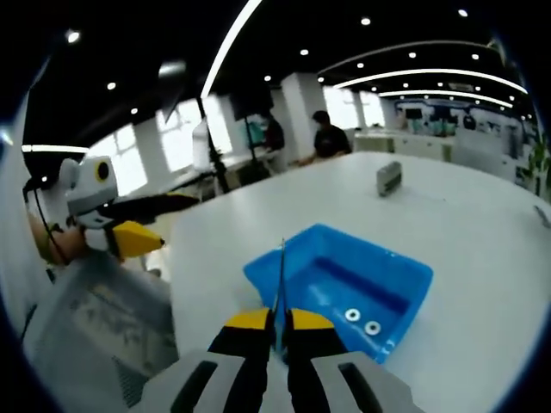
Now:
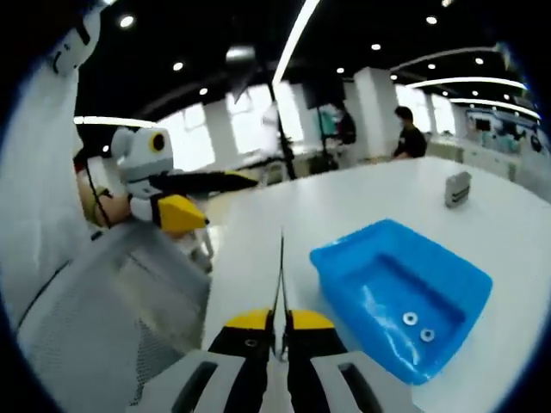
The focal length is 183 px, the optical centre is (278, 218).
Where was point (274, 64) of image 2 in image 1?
[203, 78]
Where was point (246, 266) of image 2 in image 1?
[196, 286]
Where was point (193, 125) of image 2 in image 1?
[124, 147]
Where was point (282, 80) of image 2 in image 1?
[210, 93]
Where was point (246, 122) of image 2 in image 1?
[176, 139]
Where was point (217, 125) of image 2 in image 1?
[147, 144]
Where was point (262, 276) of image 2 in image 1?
[213, 293]
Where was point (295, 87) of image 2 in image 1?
[223, 99]
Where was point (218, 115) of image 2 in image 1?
[148, 135]
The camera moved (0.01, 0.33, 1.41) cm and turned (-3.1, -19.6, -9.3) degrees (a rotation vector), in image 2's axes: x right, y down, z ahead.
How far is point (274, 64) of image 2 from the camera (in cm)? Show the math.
In image 1: (203, 78)
Lens distortion: too large to triangulate
Depth ≈ 261.1 cm
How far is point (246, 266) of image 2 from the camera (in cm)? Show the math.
In image 1: (196, 286)
Lens distortion: too large to triangulate
Depth ≈ 28.7 cm
